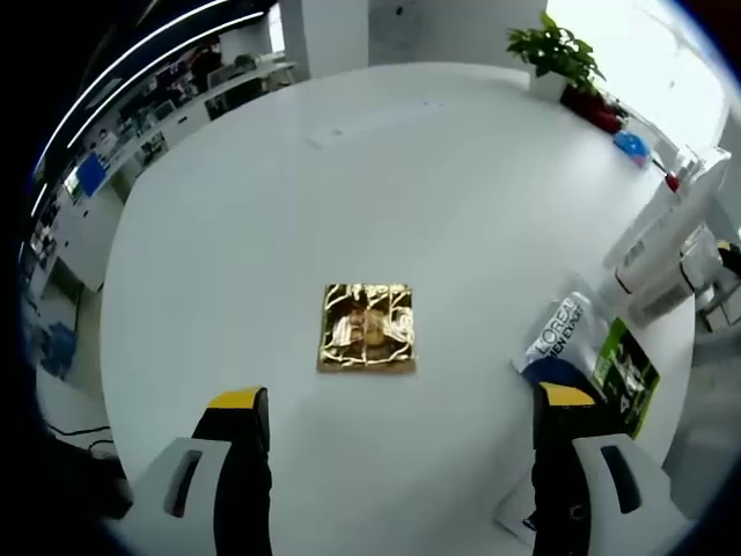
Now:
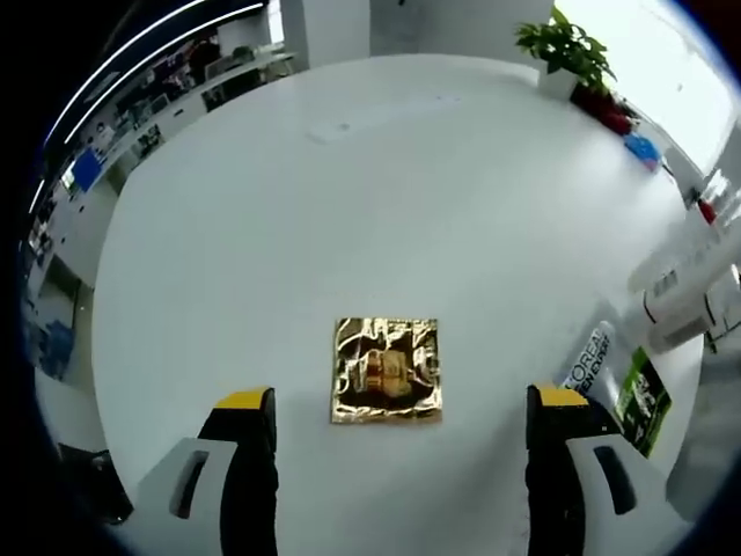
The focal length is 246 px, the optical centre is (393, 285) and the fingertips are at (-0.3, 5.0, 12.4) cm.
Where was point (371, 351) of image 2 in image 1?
[354, 311]
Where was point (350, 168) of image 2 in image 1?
[344, 168]
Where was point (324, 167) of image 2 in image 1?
[321, 167]
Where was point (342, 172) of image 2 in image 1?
[336, 171]
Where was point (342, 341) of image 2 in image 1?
[330, 301]
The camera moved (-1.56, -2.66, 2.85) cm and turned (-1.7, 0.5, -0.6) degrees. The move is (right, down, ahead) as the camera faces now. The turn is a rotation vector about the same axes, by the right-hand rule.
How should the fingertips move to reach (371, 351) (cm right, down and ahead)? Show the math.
Same point in image 1: (354, 311)
Lens distortion: small
Without the rotation = (354, 311) rotated by (1.7, -0.5, 0.6) degrees = (352, 303)
Parallax in y = 303 - 351 = -48 px
Pixels from centre = 303 - 285 = 18 px
Depth = (focal length · move down - pixels from centre · move ahead) / parallax = (246 · (-2.66) - 18 · 2.85) / (-48) = (-654.36 - 51.3) / (-48) = -705.66 / (-48) = 14.7 cm
Right of the camera ≈ -1.4 cm
Down from the camera ≈ 4.1 cm
From the fingertips = (right, down, depth) - fingertips = (-1.4, 4.1, 14.7) - (-0.3, 5.0, 12.4) = (-1.1, -0.9, 2.3) cm
Would closing now pinch that exact spot? no
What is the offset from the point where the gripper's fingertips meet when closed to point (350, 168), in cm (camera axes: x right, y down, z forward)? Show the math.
Same point in image 1: (344, 168)
Lens distortion: too large to triangulate
Depth by eye ≈ 22.6 cm
Right of the camera ≈ -4.4 cm
Down from the camera ≈ -11.8 cm
From the fingertips = (right, down, depth) - fingertips = (-4.4, -11.8, 22.6) - (-0.3, 5.0, 12.4) = (-4.1, -16.8, 10.2) cm
Would closing now pinch that exact spot? no
